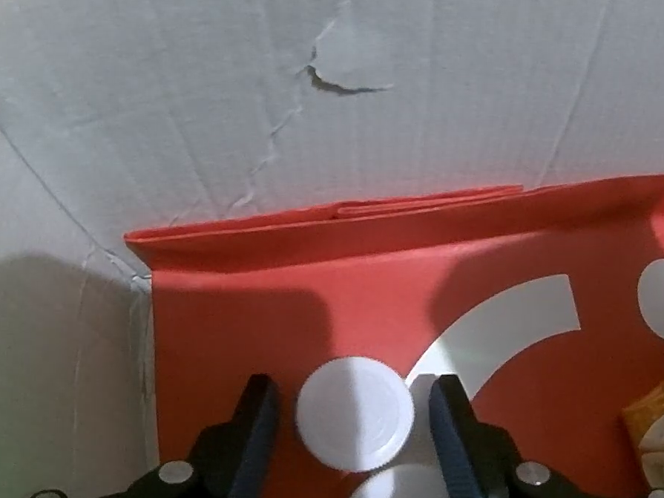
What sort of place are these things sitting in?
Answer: inside a worn white cardboard box
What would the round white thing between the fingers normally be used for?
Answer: closing a bottle or jar
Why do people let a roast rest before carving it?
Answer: Resting lets the juices settle back into the meat so that it stays moist when cut.
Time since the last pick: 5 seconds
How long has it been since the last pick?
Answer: It has been 5 seconds since the last pick.
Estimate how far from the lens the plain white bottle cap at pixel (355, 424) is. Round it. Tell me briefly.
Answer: Somewhere near 11 centimetres.
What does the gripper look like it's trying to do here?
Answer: It seems to be about to pick up a round white cap.
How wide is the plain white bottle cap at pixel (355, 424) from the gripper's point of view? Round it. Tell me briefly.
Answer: Maybe 3 centimetres.
